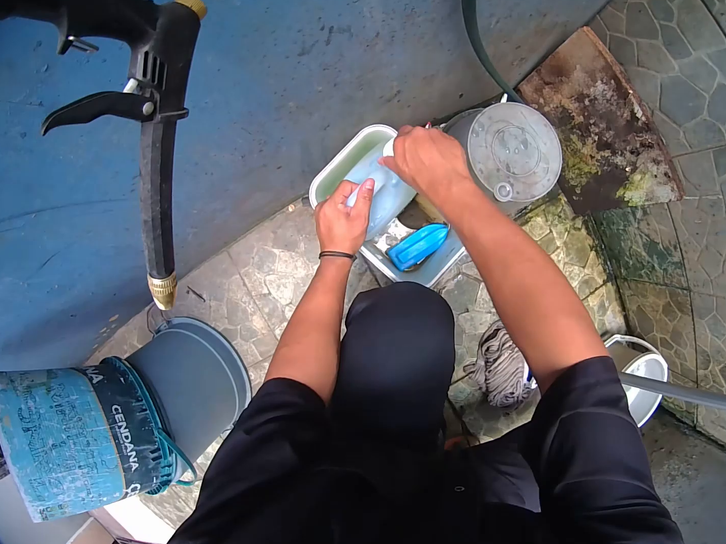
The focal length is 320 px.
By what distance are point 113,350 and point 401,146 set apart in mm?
1138

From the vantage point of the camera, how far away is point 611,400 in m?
0.178

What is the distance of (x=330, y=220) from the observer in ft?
1.377

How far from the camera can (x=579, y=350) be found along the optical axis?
0.217m

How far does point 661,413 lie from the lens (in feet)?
1.956

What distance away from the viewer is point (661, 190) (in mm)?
373

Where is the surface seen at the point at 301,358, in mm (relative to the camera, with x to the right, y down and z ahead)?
(-74, 101, 357)

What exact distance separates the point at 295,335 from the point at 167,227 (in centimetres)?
25.0

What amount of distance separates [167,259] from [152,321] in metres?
0.854

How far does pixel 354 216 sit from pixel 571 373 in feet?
1.063

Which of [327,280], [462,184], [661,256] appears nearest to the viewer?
[462,184]

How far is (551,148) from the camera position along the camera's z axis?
490 mm

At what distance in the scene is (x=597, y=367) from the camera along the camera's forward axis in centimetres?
20.2

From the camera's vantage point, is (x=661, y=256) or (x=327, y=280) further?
(x=661, y=256)

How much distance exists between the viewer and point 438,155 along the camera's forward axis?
0.330 metres

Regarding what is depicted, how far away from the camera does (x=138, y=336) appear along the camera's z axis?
0.809m

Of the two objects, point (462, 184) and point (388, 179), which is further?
point (388, 179)

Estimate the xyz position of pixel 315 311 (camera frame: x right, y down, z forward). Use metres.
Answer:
(-0.060, 0.050, 0.392)

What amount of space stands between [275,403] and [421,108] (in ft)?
1.773

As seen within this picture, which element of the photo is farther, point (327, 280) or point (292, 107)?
point (327, 280)

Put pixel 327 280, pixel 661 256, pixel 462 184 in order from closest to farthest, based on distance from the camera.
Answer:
pixel 462 184
pixel 327 280
pixel 661 256

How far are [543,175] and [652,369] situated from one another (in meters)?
0.684

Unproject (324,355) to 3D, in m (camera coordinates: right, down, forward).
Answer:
(-0.048, 0.100, 0.369)
